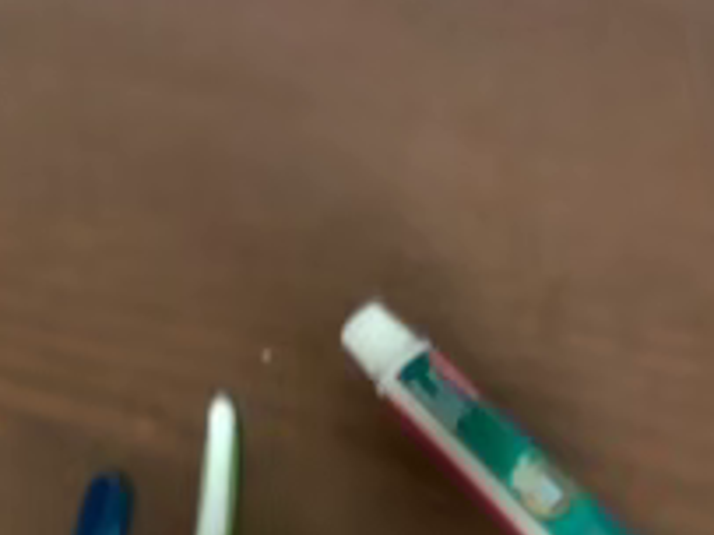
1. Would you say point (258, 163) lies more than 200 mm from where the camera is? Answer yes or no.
yes
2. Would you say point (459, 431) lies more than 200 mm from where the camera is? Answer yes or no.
yes
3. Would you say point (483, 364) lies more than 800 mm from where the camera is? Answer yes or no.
no
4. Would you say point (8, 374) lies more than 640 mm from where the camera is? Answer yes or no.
no
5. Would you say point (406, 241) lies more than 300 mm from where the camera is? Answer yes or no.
yes
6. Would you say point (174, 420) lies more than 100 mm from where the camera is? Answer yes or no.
yes
